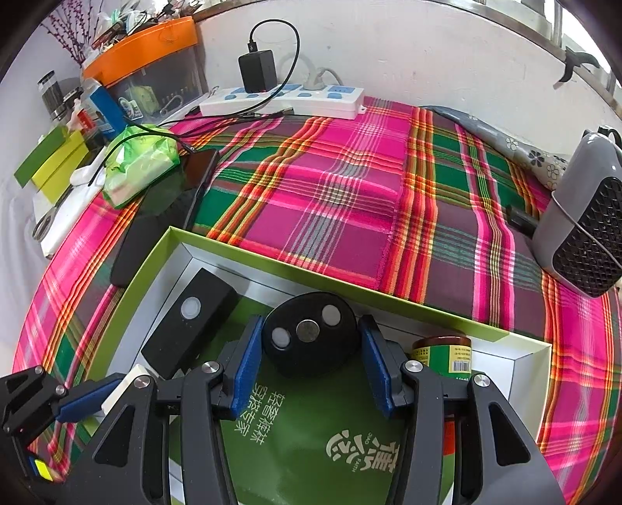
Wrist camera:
Operator: Find the distance between the round black key fob near (309, 334) and the red-lidded jar near (443, 357). Give it in millimeters.
Robot: roughly 61 millimeters
Operator: Find the distance between the green-rimmed box tray near (248, 256) and the power strip near (284, 101). Give it in millimeters.
Robot: roughly 253 millimeters
Operator: How much is the width of the round black key fob? Give it in millimeters.
Robot: About 46 millimeters.
Operator: I need to know which is nearer the camera, the red-lidded jar or the power strip.
Robot: The red-lidded jar.
Operator: What is the depth value of the green-rimmed box tray? Give it in millimeters.
Robot: Estimated at 119 millimeters.
